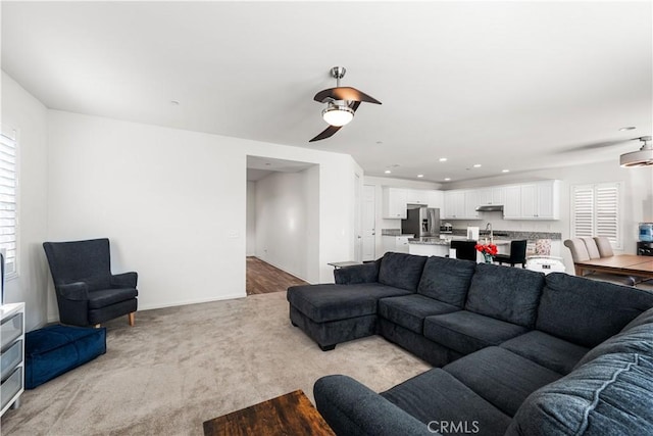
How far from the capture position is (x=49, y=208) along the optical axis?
3.61 m

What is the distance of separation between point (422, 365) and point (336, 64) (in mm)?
2825

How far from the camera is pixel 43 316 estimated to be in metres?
3.47

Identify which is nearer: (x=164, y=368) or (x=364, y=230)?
(x=164, y=368)

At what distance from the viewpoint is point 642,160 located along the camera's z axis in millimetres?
4012

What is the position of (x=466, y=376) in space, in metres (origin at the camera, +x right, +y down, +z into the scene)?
(0.79, 0.89, 1.59)

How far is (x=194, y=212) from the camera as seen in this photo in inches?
178

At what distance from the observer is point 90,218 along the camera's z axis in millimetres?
3838

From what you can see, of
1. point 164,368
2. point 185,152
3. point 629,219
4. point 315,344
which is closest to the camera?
point 164,368

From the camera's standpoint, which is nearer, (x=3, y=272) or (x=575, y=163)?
(x=3, y=272)

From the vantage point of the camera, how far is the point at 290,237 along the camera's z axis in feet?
22.7

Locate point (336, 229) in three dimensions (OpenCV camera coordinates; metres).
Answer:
(0.20, 0.23, 5.73)

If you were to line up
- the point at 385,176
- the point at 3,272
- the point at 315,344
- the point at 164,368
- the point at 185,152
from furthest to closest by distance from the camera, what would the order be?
the point at 385,176 > the point at 185,152 > the point at 315,344 > the point at 164,368 > the point at 3,272

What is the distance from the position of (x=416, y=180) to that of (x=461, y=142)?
4683 mm

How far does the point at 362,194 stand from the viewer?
8.12 metres

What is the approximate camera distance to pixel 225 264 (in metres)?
4.77

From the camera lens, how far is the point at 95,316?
304cm

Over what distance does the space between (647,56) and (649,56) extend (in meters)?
0.02

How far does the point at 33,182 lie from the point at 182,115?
1.84 metres

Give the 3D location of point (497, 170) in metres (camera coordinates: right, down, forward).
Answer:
(4.49, -1.26, 7.39)

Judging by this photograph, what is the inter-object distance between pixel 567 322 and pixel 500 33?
2186 mm

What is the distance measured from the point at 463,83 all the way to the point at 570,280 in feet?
6.58
